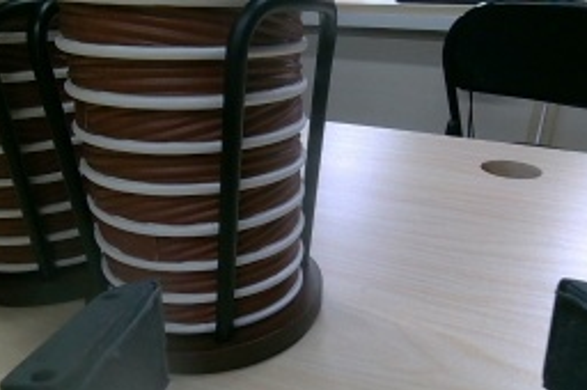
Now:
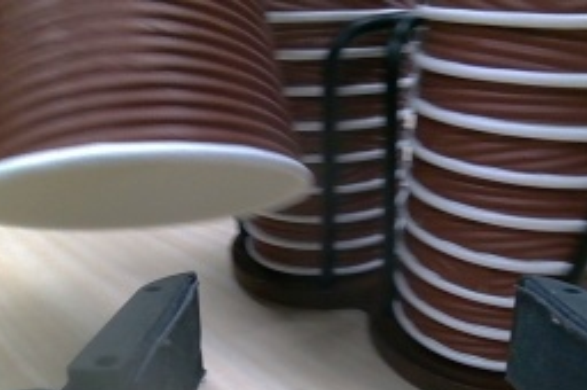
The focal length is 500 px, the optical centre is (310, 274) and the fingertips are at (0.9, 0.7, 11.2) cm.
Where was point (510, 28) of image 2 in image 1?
[113, 7]
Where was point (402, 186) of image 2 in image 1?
[80, 170]
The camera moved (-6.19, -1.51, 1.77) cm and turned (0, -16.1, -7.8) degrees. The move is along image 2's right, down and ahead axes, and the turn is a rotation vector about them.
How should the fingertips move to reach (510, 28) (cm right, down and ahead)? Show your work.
Same point in image 1: (113, 7)
Lens distortion: small
Without the rotation = (113, 7) rotated by (0, 16.1, 7.8) degrees = (297, 8)
Parallax in x = 297 - 510 = -213 px
Pixels from centre = 297 - 310 = -13 px
Depth = (focal length * move right - pixels from centre * move ahead) / parallax = (500 * (-6.19) - (-13) * 1.77) / (-213) = (-3095 - (-23.01)) / (-213) = -3071.99 / (-213) = 14.4 cm
Right of the camera = (x - centre x) * depth / focal length = (510 - 310) * 14.4 / 500 = 5.8 cm
Down from the camera = (y - centre y) * depth / focal length = (28 - 274) * 14.4 / 500 = -7.1 cm
From the fingertips = (right, down, depth) - fingertips = (5.8, -7.1, 14.4) - (0.9, 0.7, 11.2) = (4.9, -7.8, 3.2) cm
Is that point where the fingertips would close? no
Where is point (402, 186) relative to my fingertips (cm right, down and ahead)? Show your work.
Same point in image 1: (80, 170)
Lens distortion: small
Without the rotation = (80, 170) rotated by (0, 16.1, 7.8) degrees = (248, 159)
Parallax in x = 248 - 402 = -154 px
Pixels from centre = 248 - 310 = -62 px
Depth = (focal length * move right - pixels from centre * move ahead) / parallax = (500 * (-6.19) - (-62) * 1.77) / (-154) = (-3095 - (-109.74)) / (-154) = -2985.26 / (-154) = 19.4 cm
Right of the camera = (x - centre x) * depth / focal length = (402 - 310) * 19.4 / 500 = 3.6 cm
Down from the camera = (y - centre y) * depth / focal length = (186 - 274) * 19.4 / 500 = -3.4 cm
From the fingertips = (right, down, depth) - fingertips = (3.6, -3.4, 19.4) - (0.9, 0.7, 11.2) = (2.7, -4.1, 8.2) cm
Is that point where the fingertips would close? no
